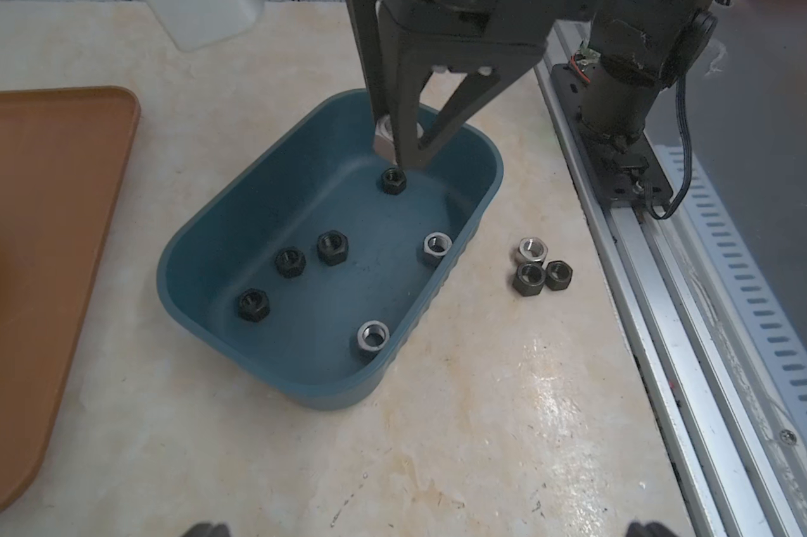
Would a straight-line move of 12 centimeters from the gripper's fingertips be enough to reach the silver nut @ (533,251)? Yes or no?
No.
For the black nut @ (334,243) to end up at the silver nut @ (533,251), does it shift right or left?
Right.
